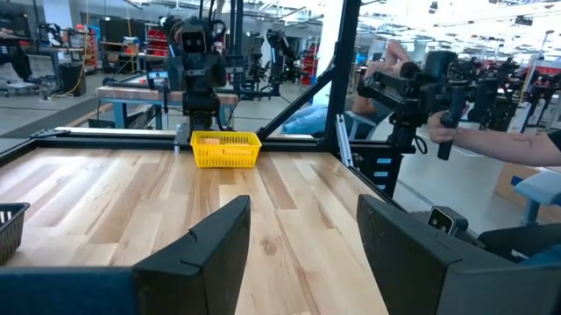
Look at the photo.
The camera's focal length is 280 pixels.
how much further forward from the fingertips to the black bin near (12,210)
19.4 cm
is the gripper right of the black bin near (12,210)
Yes
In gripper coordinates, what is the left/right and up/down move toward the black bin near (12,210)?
Left by 33.0 cm, then down by 11.4 cm
